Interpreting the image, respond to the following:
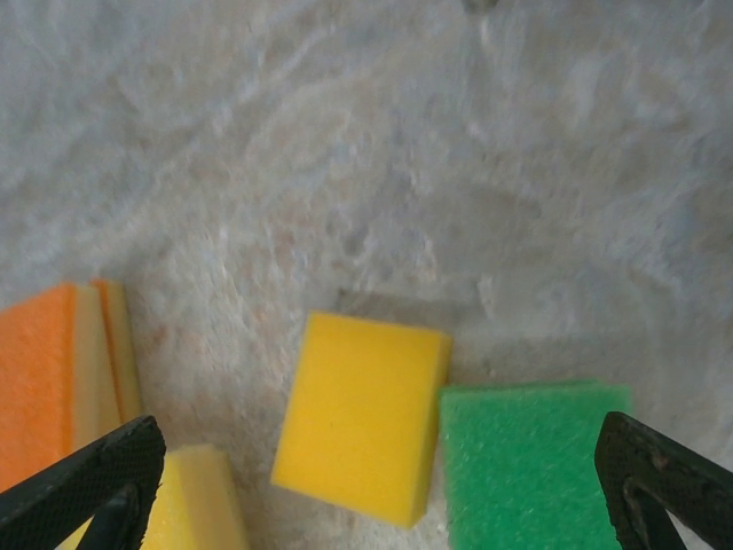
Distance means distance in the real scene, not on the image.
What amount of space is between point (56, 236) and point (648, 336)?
1.371 feet

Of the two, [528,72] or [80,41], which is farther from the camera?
[80,41]

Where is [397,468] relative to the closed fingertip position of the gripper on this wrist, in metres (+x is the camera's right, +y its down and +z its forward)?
(0.010, 0.048, 0.098)

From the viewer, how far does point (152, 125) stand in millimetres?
352

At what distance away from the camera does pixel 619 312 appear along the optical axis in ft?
0.65

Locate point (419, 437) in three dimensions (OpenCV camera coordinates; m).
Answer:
(0.021, 0.070, 0.193)

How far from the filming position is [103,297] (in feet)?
0.98

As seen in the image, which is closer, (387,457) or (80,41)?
(387,457)

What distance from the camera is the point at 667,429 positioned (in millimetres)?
182

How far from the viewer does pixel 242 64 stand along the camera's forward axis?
0.33 m

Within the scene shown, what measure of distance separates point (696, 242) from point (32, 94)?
1.809 ft

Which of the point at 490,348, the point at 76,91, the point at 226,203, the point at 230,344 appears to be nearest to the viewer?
the point at 490,348

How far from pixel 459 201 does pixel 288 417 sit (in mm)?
142

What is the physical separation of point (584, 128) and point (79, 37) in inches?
18.24

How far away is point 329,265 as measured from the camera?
260 millimetres

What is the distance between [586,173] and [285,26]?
23.8 cm

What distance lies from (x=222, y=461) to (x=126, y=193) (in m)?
0.22

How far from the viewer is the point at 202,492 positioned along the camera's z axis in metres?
0.21

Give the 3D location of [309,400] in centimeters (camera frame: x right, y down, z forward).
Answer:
(-2.9, 6.0, 21.5)

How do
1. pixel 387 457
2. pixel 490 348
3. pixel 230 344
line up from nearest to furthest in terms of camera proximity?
pixel 387 457, pixel 490 348, pixel 230 344

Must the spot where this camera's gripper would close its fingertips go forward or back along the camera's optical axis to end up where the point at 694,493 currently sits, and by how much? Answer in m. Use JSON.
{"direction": "back", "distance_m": 0.028}

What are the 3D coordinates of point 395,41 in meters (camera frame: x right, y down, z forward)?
(0.016, -0.149, 0.283)

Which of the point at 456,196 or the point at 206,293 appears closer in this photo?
the point at 456,196

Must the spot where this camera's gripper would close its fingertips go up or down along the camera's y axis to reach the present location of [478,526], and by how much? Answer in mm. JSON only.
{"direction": "down", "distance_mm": 57}

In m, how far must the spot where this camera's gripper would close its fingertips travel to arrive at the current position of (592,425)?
0.10

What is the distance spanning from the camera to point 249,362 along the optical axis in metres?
0.26

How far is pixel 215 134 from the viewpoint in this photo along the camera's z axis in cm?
32.3
